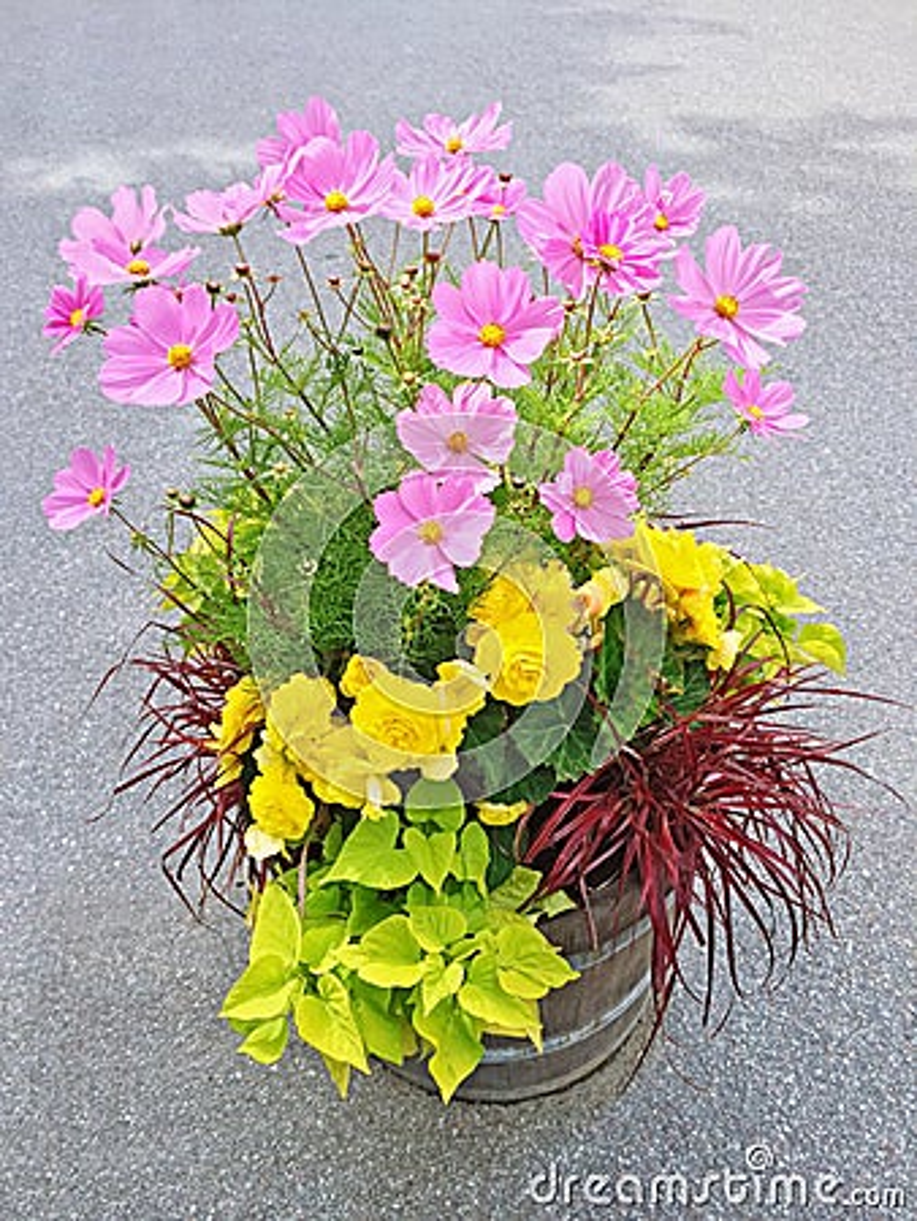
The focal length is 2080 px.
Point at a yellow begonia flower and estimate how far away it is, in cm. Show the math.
Location: (419, 714)
Edge pixels: (354, 723), (481, 706)
Span in pixels = √((481 − 354)² + (723 − 706)²) = 128 px
Physical span ≈ 8.4 cm
Depth = focal length × physical span ÷ span in pixels = 2080 × 8.4 ÷ 128 = 136.5 cm
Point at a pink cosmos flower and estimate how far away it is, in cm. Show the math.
Location: (739, 297)
Edge pixels: (682, 248), (785, 343)
Span in pixels = √((785 − 682)² + (343 − 248)²) = 140 px
Physical span ≈ 9.0 cm
Depth = focal length × physical span ÷ span in pixels = 2080 × 9.0 ÷ 140 = 133.7 cm
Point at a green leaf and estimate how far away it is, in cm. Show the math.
Location: (449, 1045)
Edge pixels: (440, 1002), (454, 1092)
Span in pixels = √((454 − 440)² + (1092 − 1002)²) = 91 px
Physical span ≈ 6.3 cm
Depth = focal length × physical span ÷ span in pixels = 2080 × 6.3 ÷ 91 = 144.0 cm
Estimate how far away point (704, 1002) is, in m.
1.760
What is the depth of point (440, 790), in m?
1.408
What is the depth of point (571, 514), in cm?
129.1
